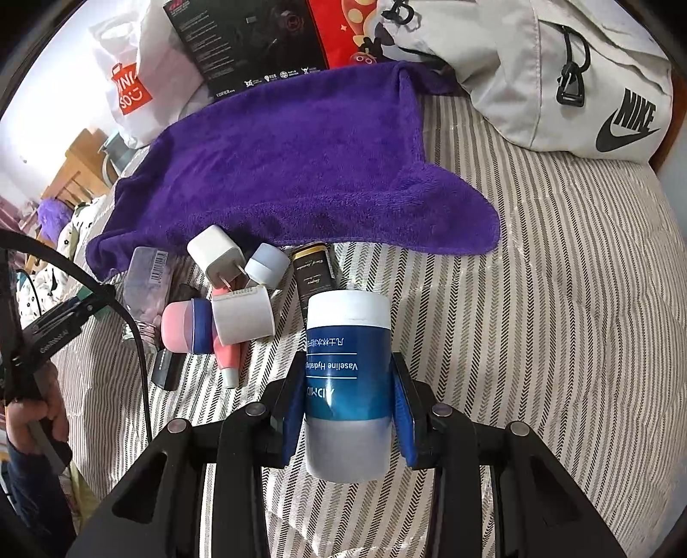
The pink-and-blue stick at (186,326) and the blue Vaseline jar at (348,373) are 11.2 centimetres apart.
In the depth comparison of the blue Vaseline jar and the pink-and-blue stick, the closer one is the blue Vaseline jar.
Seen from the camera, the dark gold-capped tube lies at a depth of 14.9 centimetres.
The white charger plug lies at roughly 13.9 centimetres from the camera.
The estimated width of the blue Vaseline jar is 3.4 centimetres.
